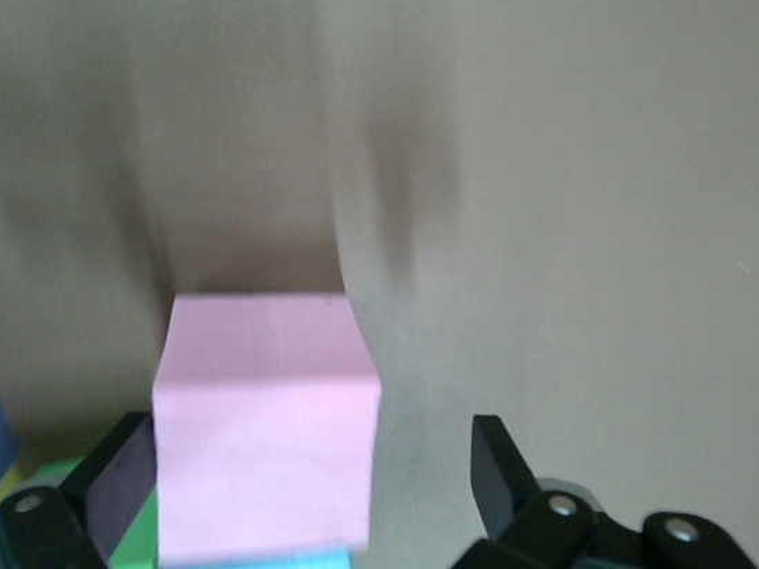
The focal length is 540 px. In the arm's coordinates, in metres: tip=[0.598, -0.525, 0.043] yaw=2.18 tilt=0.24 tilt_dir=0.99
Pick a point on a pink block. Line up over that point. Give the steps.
Pink block: pixel (267, 425)
Spot straight below the gripper: (313, 445)
Gap right in the image ≈ -0.012 m
Gap up in the image ≈ 0.018 m
Image right, in the arm's axes = (cos(yaw), sin(yaw)) = (cos(2.18), sin(2.18)) = (-0.572, 0.820)
Image up, in the arm's axes = (-sin(yaw), cos(yaw)) = (-0.820, -0.572)
Move = gap right × image right + gap up × image up = -0.012 × (-0.572, 0.820) + 0.018 × (-0.820, -0.572) = (-0.008, -0.020) m
Goal = tip + move = (0.598, -0.525) + (-0.008, -0.020) = (0.590, -0.545) m
Distance to move = √((-0.008)² + (-0.020)²) = 0.022 m
Lined up already (within 0.02 m)? 0.022 ≥ 0.02, so no
